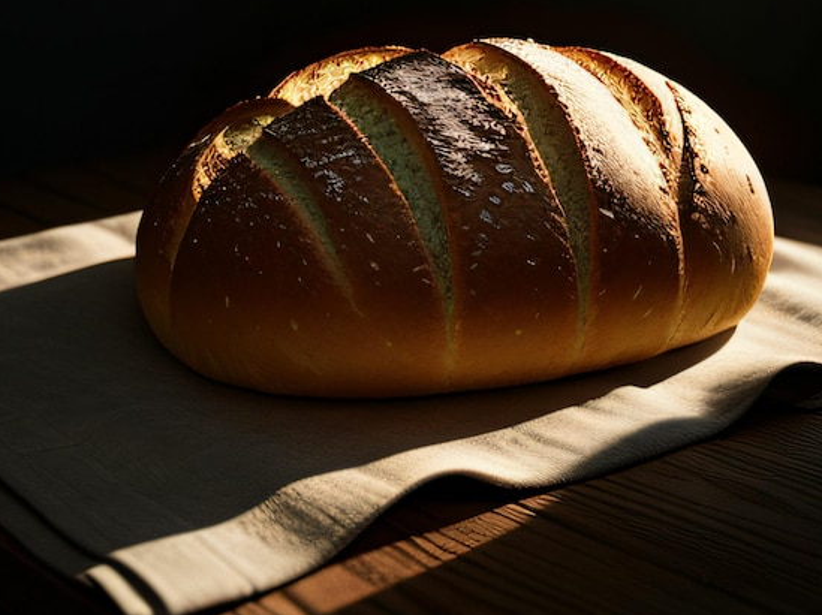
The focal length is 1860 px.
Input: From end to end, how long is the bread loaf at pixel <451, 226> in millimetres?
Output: 250
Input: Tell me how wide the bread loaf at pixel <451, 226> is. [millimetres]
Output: 132
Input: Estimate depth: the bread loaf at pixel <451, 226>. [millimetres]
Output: 718
